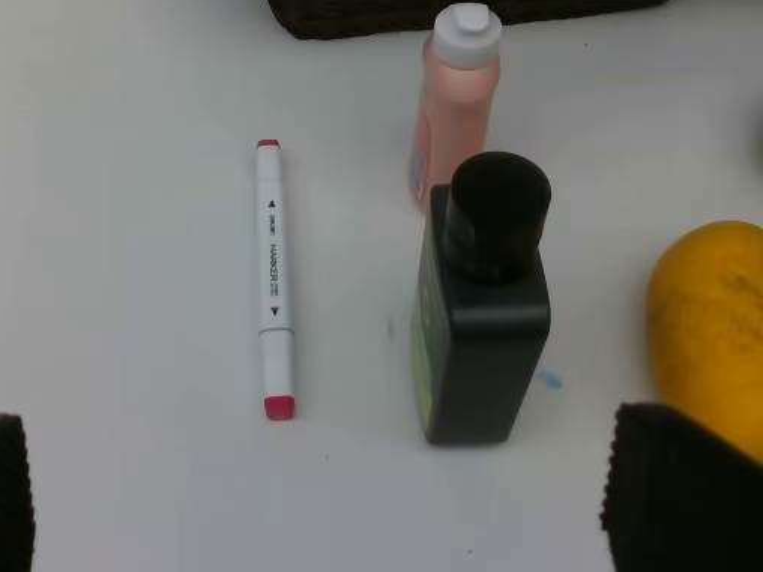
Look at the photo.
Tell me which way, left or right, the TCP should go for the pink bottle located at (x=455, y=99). Right
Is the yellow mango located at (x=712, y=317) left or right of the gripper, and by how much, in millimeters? Right 161 millimeters
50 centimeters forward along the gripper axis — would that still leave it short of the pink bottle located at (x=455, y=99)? No
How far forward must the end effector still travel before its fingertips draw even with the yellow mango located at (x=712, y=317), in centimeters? Around 20.8 centimeters
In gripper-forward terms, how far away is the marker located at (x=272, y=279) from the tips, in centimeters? Around 26.9 centimeters
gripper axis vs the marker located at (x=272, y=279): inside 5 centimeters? No
